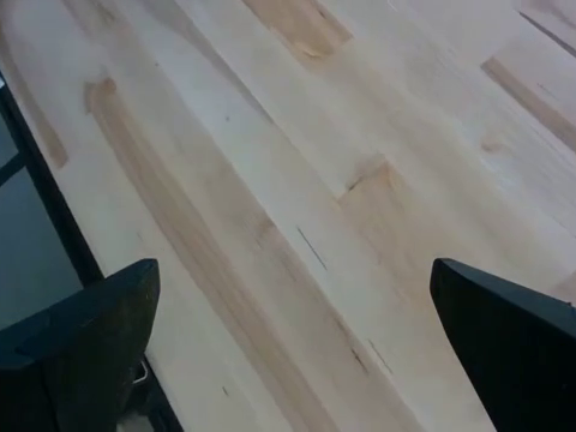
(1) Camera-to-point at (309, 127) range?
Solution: 295mm
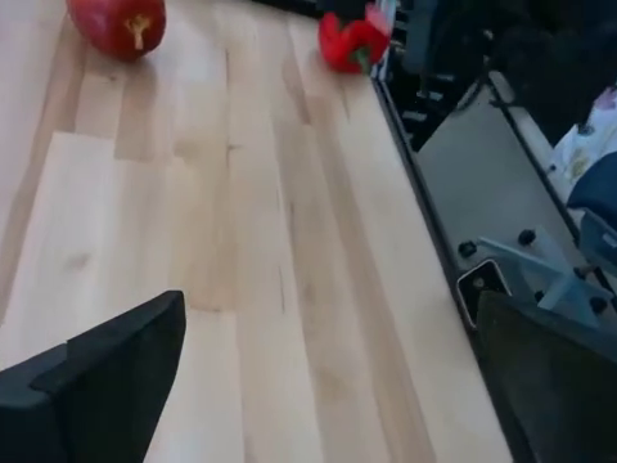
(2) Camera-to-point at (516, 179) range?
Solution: 2227mm
